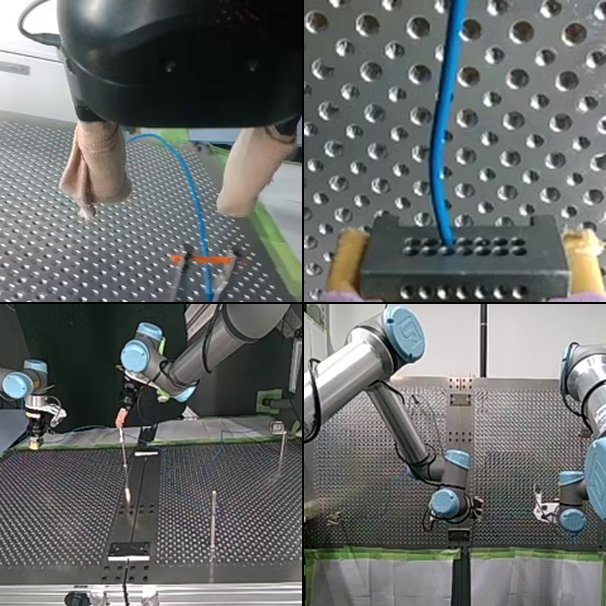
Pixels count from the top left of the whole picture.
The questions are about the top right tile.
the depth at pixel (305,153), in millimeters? Somewhere near 264 mm.
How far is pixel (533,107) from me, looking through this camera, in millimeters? Roughly 244 mm.
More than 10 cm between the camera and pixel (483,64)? yes
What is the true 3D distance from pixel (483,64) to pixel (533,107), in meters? The distance is about 0.029 m.
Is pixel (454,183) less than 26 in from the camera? yes
